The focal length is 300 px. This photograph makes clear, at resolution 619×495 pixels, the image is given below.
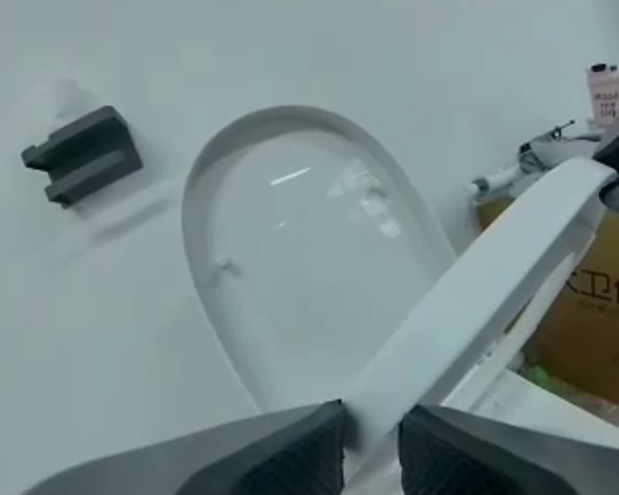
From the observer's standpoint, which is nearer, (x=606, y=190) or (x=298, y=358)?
(x=606, y=190)

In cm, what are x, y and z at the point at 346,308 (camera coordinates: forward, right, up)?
(44.4, 5.4, -9.2)

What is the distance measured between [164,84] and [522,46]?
1.055 metres

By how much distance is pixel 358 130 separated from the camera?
43.6 cm

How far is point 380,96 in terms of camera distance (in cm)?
64.0

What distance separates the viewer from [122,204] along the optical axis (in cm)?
52.8

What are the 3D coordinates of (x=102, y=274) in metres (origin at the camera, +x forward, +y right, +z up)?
(0.528, -0.388, -0.046)

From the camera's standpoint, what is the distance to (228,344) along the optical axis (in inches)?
14.91

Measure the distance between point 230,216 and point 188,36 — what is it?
40.4 centimetres

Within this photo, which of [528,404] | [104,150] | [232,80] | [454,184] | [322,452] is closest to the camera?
[322,452]

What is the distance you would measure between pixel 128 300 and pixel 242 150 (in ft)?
1.196

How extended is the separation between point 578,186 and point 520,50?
105.0 centimetres

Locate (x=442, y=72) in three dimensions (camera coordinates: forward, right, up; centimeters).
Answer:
(67.7, 32.9, 46.8)

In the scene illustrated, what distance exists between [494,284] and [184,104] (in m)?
0.607

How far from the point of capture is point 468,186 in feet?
2.199

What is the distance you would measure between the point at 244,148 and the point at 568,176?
15.28 inches

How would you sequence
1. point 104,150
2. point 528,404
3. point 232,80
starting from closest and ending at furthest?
point 528,404 → point 104,150 → point 232,80

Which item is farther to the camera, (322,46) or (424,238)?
(322,46)

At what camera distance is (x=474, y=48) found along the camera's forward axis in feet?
2.278

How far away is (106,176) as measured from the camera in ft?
1.616

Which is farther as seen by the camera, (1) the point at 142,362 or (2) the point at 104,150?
(1) the point at 142,362

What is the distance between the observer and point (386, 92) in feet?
2.109

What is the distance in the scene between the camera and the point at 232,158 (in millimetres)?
413
